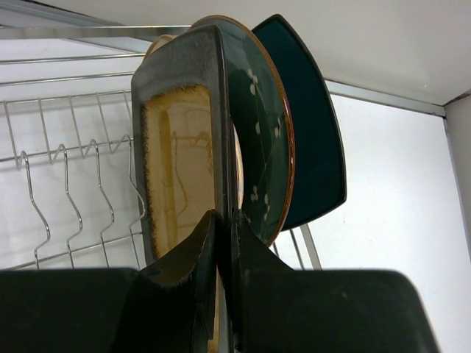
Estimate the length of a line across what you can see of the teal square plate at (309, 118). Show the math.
True size ≈ 15.9 cm
Edge pixels: (287, 22), (317, 217)
Size in pixels = √((317 − 287)² + (217 − 22)²) = 197 px
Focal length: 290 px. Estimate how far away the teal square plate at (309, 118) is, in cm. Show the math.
Distance from the camera = focal length × true size / size in pixels = 290 × 15.9 / 197 = 23.4 cm
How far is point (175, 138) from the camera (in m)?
0.209
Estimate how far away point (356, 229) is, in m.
0.447
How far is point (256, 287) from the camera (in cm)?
3.2
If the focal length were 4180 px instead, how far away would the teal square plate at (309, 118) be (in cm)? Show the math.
Distance from the camera = focal length × true size / size in pixels = 4180 × 15.9 / 197 = 337.4 cm
